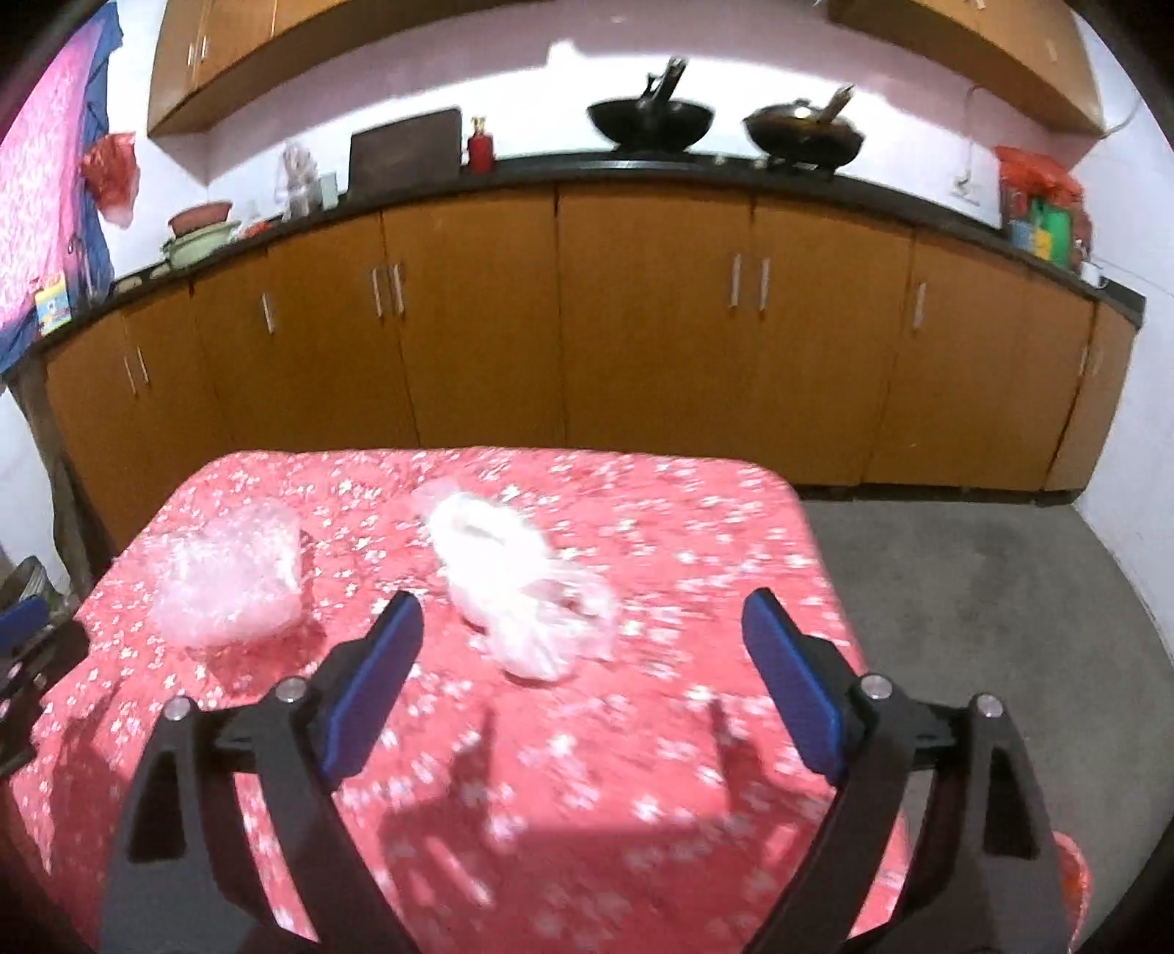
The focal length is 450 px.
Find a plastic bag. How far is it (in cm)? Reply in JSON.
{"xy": [544, 614], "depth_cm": 18.8}
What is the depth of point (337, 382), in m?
1.01
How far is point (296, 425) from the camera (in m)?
1.10
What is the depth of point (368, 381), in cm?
99.8
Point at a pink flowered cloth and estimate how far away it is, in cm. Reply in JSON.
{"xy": [642, 803], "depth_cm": 13.5}
